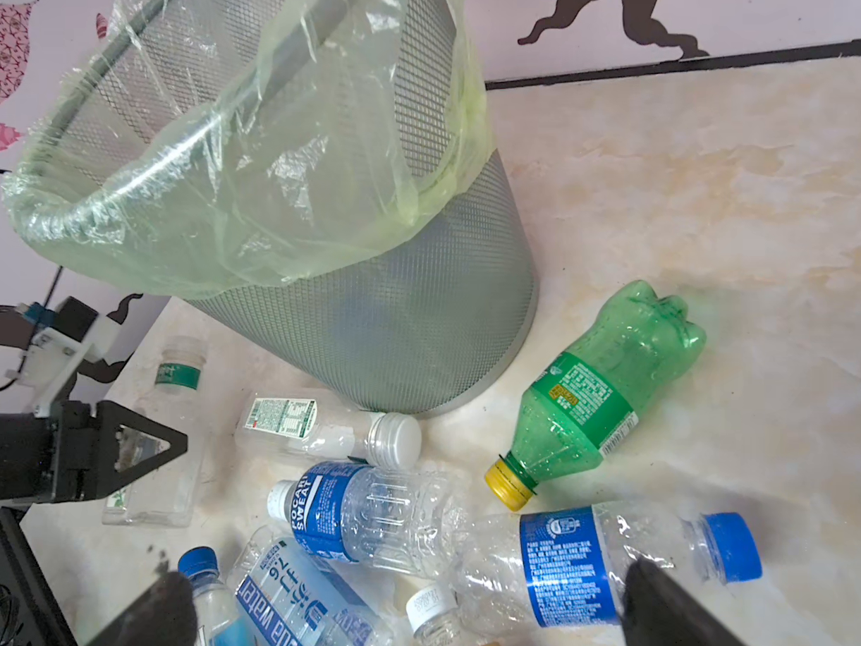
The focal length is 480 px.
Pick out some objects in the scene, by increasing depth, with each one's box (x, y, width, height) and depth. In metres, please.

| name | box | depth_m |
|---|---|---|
| clear plastic bottle | [453, 501, 309, 134] | 0.247 |
| green plastic bottle | [485, 280, 220, 231] | 0.283 |
| clear plastic bottle | [268, 462, 196, 117] | 0.299 |
| clear plastic bottle | [236, 388, 186, 82] | 0.376 |

